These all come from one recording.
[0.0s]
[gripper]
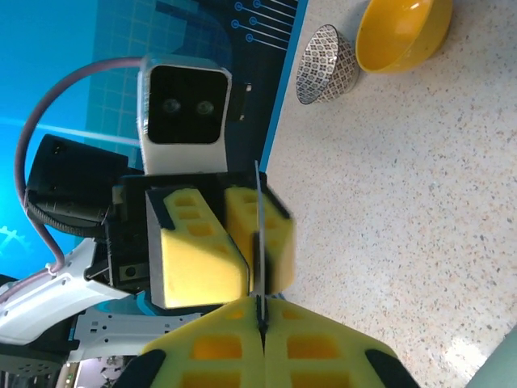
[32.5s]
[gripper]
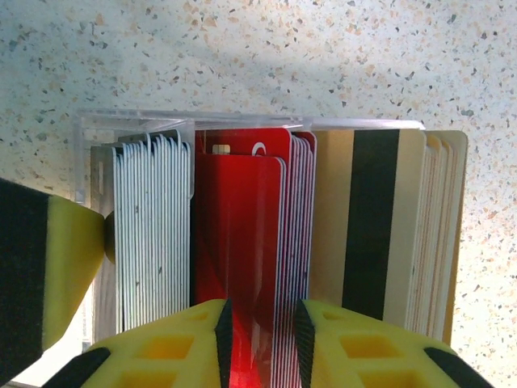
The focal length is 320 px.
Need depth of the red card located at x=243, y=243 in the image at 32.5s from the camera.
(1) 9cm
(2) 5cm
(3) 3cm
(1) 9cm
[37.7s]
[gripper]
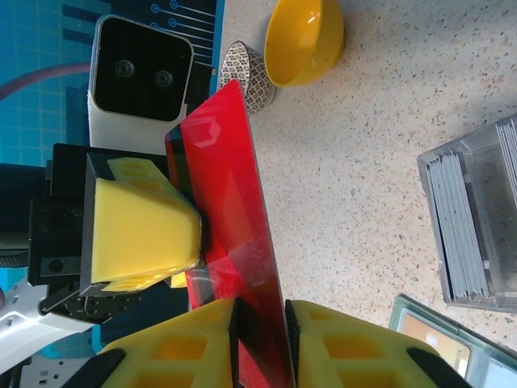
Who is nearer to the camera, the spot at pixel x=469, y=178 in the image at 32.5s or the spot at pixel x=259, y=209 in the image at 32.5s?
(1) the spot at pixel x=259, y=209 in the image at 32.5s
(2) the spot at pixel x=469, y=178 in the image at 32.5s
(1) the spot at pixel x=259, y=209 in the image at 32.5s
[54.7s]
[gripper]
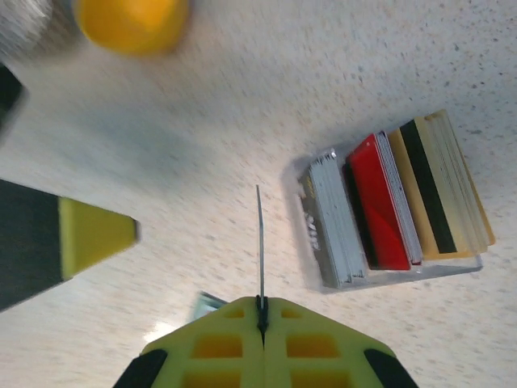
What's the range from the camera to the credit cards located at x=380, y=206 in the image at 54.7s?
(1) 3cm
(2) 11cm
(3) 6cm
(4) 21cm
(4) 21cm
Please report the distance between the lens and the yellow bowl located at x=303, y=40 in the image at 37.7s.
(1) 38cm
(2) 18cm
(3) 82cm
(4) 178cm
(1) 38cm
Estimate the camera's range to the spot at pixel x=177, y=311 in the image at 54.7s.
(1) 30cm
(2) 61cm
(1) 30cm
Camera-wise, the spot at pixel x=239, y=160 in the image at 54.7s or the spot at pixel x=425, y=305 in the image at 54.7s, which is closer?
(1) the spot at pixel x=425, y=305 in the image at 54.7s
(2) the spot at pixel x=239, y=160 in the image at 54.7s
(1) the spot at pixel x=425, y=305 in the image at 54.7s
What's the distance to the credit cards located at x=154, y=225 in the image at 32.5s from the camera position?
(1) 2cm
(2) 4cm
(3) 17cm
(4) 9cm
(4) 9cm
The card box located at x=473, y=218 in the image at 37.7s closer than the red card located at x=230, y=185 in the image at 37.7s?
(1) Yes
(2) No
(2) No
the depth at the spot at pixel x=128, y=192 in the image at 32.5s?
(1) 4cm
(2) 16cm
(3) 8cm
(3) 8cm
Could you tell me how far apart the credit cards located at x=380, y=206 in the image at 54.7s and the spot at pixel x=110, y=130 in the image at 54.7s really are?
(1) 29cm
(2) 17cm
(1) 29cm
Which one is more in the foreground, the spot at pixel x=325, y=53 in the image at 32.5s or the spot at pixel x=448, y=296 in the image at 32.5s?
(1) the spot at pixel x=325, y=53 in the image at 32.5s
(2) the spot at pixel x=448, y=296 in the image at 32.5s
(2) the spot at pixel x=448, y=296 in the image at 32.5s
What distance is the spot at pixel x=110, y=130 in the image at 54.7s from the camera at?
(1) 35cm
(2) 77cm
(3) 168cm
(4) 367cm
(1) 35cm
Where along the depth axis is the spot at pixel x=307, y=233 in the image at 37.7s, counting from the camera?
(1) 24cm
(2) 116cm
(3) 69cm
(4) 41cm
(4) 41cm
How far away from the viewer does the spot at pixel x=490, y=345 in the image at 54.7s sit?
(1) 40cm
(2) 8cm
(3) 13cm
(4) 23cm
(4) 23cm
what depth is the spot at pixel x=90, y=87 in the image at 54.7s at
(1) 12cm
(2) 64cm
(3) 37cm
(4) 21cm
(3) 37cm
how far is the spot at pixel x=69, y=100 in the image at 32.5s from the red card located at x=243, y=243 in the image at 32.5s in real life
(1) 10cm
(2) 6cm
(1) 10cm
